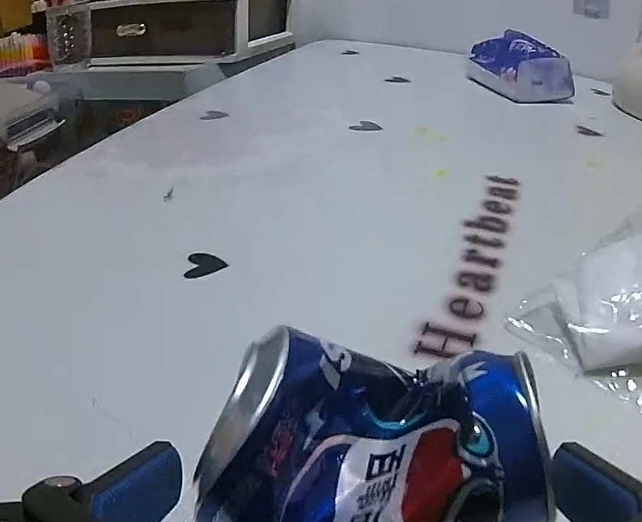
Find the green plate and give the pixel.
not in view
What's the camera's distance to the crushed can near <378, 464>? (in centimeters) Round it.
13
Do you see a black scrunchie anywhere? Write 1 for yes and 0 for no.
0
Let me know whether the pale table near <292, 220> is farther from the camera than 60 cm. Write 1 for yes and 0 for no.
0
